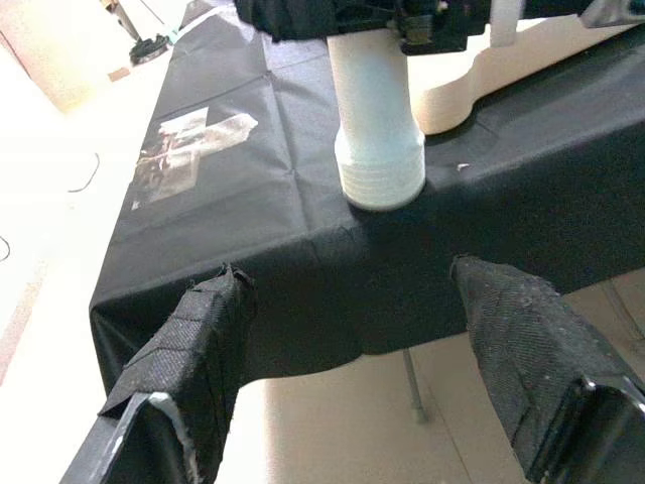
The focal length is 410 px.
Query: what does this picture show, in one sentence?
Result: it shows a robot gripper's two dark fingers in front of a table with a dark cloth and a whitish cylindrical object on it.
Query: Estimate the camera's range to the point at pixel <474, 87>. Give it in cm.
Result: about 28 centimeters
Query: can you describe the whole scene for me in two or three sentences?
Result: a table covered with a dark cloth has a pale, roughly cylindrical object standing near its edge, with some clear tape or plastic stuck to the cloth on the left. two dark, fabric-covered gripper fingers reach in from the bottom of the view, and dark mechanical-looking parts show at the top. the floor is light coloured and the left side is very bright.
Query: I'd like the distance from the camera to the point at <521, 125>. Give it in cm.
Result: about 26 centimeters
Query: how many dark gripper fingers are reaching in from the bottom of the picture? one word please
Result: two
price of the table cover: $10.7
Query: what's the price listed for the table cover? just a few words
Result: $10.7
